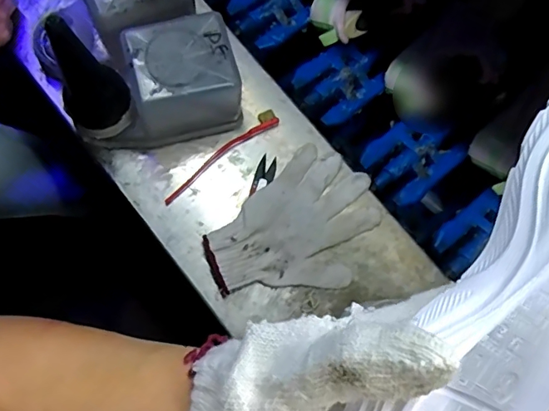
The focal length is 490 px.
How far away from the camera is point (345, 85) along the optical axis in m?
0.656

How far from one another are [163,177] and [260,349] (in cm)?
38.3

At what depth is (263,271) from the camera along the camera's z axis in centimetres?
54.5

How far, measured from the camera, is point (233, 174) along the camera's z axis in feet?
1.907

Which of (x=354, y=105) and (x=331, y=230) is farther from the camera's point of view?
(x=354, y=105)

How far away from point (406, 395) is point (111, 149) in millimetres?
477

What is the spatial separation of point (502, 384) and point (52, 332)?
24.2cm

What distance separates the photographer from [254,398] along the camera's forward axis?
21.0 cm

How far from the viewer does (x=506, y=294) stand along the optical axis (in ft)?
0.626

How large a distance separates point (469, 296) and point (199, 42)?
0.395 metres

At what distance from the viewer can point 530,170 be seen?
0.204 m

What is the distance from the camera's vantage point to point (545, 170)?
7.85 inches

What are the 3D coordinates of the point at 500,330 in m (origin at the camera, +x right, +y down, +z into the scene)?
(0.094, 0.052, 0.211)

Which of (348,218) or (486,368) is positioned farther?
(348,218)

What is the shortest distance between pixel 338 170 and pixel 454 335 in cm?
41.2

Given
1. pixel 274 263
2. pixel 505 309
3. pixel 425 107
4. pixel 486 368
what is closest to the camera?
pixel 505 309

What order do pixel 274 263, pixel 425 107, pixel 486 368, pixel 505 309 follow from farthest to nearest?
pixel 425 107, pixel 274 263, pixel 486 368, pixel 505 309

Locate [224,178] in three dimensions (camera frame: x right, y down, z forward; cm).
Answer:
(-6.1, -3.3, 57.9)

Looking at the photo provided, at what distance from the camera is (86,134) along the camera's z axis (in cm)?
54.1

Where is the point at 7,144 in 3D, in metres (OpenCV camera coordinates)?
(-0.456, -0.106, 0.803)

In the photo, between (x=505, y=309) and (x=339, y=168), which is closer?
(x=505, y=309)

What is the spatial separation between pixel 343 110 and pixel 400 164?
0.104 m

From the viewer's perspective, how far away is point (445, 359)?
16.2 cm
